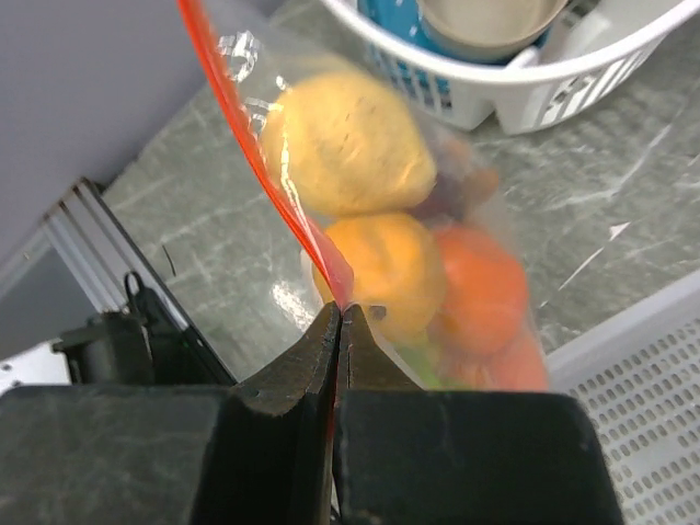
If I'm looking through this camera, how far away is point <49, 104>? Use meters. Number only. 0.508
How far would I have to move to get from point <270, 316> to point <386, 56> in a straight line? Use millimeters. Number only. 309
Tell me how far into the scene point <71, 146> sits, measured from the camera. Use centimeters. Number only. 56.5
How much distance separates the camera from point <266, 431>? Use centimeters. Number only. 4.6
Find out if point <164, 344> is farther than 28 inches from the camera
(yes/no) No
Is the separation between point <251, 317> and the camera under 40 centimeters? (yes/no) No
